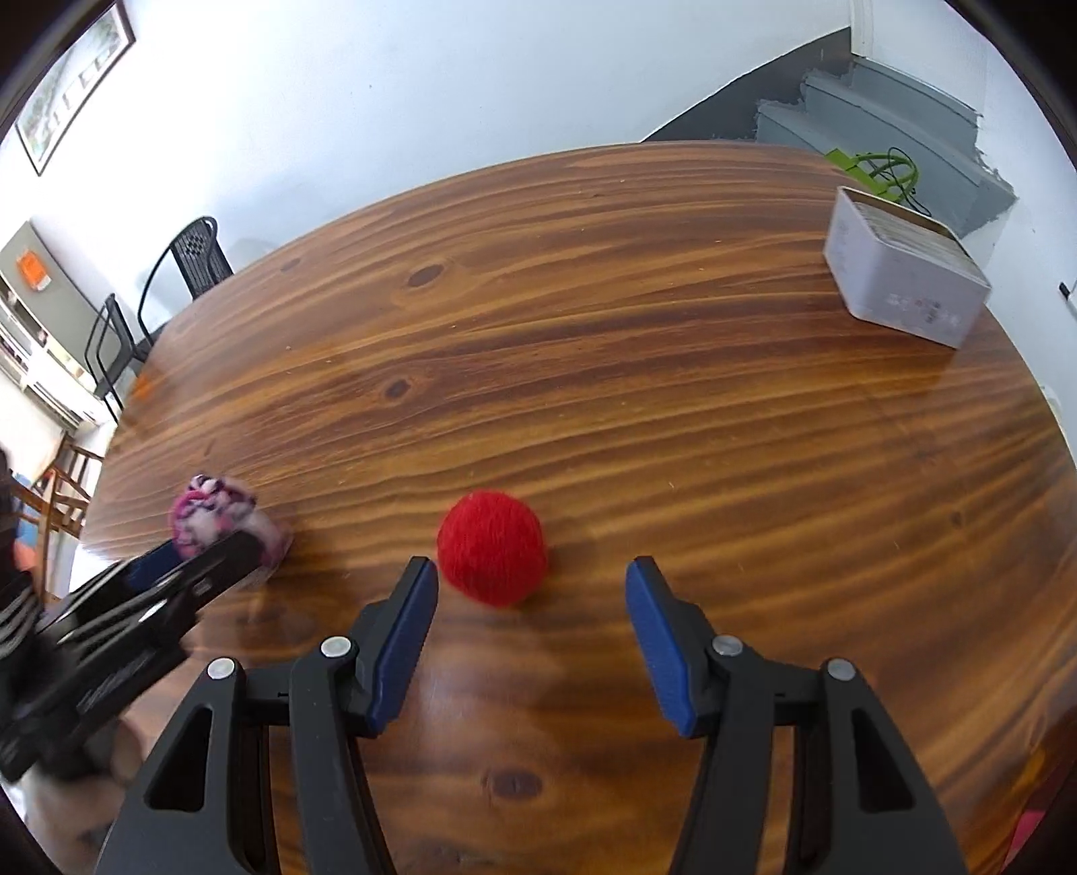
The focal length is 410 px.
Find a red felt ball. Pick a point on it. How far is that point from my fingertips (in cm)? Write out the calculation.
Where the fingertips would meet: at (533, 572), depth ≈ 12.9 cm
Red felt ball: at (491, 548), depth ≈ 13.2 cm
Ahead = object depth - fingertip depth = 13.2 - 12.9 = 0.3 cm
Right of the fingertips ≈ -1.4 cm
Down from the fingertips ≈ -0.7 cm
Distance = √(ahead² + right² + down²) = √(0.3² + (-1.4)² + (-0.7)²) = 1.6 cm
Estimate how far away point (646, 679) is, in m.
0.130
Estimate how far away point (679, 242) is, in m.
0.244
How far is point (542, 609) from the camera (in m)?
0.151
